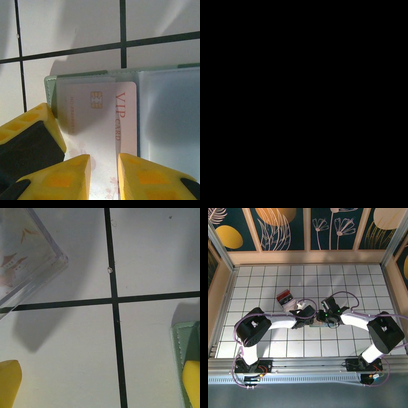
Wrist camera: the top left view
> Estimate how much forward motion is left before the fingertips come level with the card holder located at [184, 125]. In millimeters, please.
7 millimeters
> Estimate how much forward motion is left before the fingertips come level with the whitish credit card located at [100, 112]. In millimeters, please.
29 millimeters
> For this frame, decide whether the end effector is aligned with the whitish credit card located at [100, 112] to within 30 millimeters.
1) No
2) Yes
2
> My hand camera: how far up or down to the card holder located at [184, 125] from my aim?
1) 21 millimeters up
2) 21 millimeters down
1
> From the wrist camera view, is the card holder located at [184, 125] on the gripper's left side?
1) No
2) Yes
1
